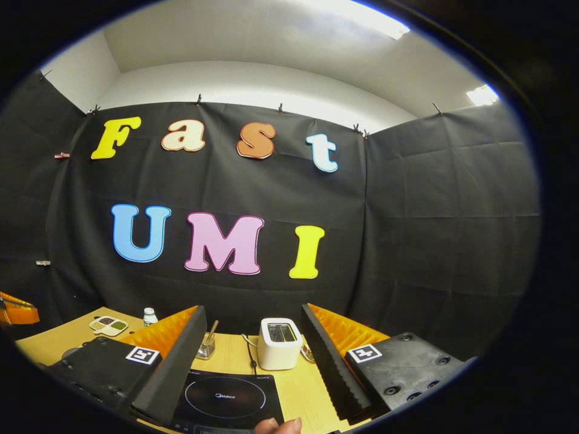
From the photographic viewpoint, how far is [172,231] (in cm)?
80.7

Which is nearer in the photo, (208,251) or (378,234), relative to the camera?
(208,251)

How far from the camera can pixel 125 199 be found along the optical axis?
28.44 inches

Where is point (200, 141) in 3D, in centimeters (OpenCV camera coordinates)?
(-47.7, -49.1, 92.4)

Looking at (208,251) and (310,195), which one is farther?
(310,195)

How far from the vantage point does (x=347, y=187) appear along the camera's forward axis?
1149 mm

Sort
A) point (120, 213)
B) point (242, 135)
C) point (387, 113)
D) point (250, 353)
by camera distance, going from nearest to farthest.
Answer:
point (250, 353), point (120, 213), point (242, 135), point (387, 113)

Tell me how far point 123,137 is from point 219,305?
3.994 feet

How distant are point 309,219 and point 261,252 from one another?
31.9 cm

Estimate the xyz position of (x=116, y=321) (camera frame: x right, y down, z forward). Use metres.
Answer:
(-0.726, 0.533, 0.461)

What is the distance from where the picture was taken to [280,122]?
1.107m

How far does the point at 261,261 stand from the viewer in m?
0.923

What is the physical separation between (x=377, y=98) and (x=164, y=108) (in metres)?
2.064

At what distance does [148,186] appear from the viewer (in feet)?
2.593

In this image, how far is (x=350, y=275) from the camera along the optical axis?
1.077 meters

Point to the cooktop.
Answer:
[227,398]

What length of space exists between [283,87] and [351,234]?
4.511 feet

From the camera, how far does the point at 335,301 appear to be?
40.35 inches
